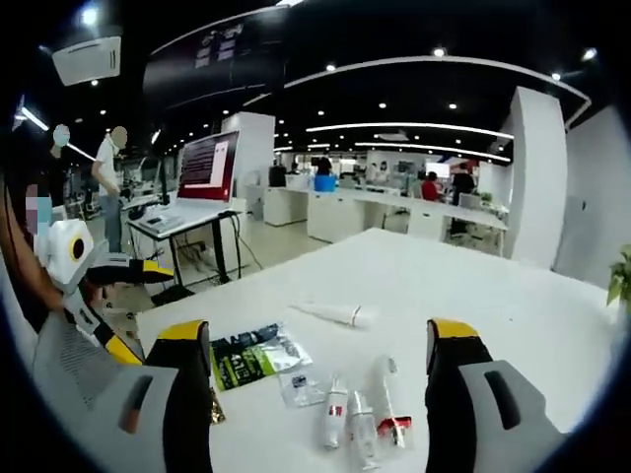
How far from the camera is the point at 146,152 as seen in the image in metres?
1.099

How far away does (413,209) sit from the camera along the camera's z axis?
217.9cm

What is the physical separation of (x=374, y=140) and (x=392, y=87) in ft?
6.603

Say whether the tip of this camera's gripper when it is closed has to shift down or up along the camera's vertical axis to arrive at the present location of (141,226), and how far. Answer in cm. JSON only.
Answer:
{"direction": "up", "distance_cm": 7.3}

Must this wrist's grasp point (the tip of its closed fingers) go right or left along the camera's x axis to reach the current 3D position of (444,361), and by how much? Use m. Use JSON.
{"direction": "right", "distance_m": 0.038}

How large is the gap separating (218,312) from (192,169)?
0.531 metres

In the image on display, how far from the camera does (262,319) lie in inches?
15.50

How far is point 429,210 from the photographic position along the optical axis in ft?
7.084

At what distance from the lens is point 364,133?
485.5 centimetres

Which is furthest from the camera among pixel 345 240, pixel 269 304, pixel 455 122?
pixel 455 122

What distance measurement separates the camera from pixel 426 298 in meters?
0.476

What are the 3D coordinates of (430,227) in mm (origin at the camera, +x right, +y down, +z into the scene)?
(1255, -60, 2075)

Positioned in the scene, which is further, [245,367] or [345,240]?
[345,240]

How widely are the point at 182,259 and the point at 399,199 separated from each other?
3.044 m

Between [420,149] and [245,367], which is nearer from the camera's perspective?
[245,367]

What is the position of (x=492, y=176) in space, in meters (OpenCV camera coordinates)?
(4.470, -1.421, 3.774)

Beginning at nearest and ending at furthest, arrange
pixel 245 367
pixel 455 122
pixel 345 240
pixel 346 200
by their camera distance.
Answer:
pixel 245 367 → pixel 345 240 → pixel 346 200 → pixel 455 122

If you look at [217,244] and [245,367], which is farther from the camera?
[217,244]

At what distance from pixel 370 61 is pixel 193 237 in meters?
3.184

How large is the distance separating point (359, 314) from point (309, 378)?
6.71 inches

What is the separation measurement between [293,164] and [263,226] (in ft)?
6.185

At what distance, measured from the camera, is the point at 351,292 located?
51.7 centimetres

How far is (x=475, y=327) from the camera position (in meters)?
0.337

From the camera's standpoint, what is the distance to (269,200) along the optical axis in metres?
3.848

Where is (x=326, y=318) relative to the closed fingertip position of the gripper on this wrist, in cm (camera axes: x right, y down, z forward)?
(0.9, 12.5, 28.3)

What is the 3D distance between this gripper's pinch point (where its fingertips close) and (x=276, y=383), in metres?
0.220

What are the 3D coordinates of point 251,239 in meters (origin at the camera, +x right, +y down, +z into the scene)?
(-1.005, 0.114, 3.118)
